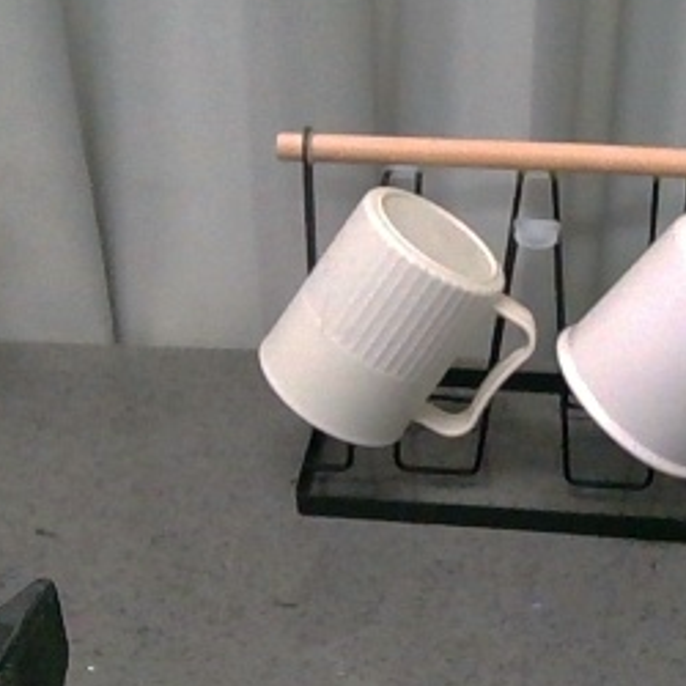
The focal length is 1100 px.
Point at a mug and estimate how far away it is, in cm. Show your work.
Pixel: (374, 330)
Edges: (331, 436), (477, 233)
Span in the image = √((477 − 331)² + (436 − 233)²) = 250 px
True span ≈ 11.7 cm
Depth = focal length × true span ÷ span in the image = 1100 × 11.7 ÷ 250 = 51.5 cm
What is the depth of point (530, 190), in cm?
55.7
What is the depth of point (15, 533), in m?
0.54
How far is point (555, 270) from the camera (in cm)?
52.3
